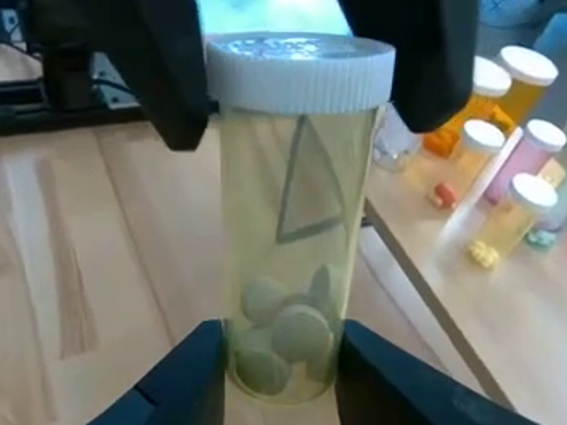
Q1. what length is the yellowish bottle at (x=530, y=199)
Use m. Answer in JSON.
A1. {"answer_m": 0.064}

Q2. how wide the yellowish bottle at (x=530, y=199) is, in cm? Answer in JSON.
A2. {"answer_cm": 2.4}

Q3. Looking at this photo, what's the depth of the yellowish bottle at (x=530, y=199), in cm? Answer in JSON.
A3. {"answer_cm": 29.1}

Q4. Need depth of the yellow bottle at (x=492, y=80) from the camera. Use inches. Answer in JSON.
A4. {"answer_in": 14.4}

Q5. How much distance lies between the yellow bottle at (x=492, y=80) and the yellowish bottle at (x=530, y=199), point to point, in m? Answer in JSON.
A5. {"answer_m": 0.120}

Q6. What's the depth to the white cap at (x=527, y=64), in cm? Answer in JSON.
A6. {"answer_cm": 39.1}

